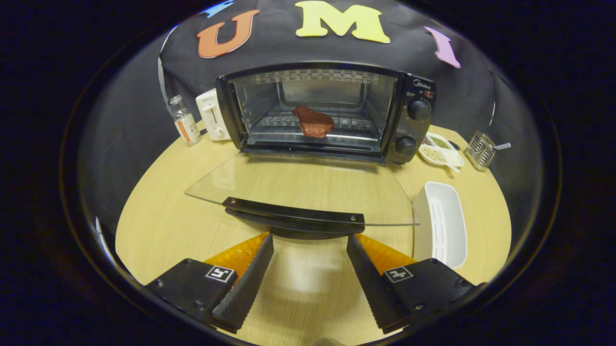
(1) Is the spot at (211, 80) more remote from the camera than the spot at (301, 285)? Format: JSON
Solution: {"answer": true}
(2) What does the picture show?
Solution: A two-fingered gripper faces an open toaster oven with a reddish-brown item inside, on a light wooden table with a few other objects around it.
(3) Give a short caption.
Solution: Gripper at an open toaster oven
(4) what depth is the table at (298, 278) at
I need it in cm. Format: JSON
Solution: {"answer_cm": 13.3}
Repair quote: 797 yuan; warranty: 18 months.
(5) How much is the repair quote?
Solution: The repair quote is 797 yuan.
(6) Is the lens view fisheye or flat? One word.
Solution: Fisheye
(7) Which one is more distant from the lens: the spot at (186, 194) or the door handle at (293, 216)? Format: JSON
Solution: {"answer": "spot at (186, 194)"}
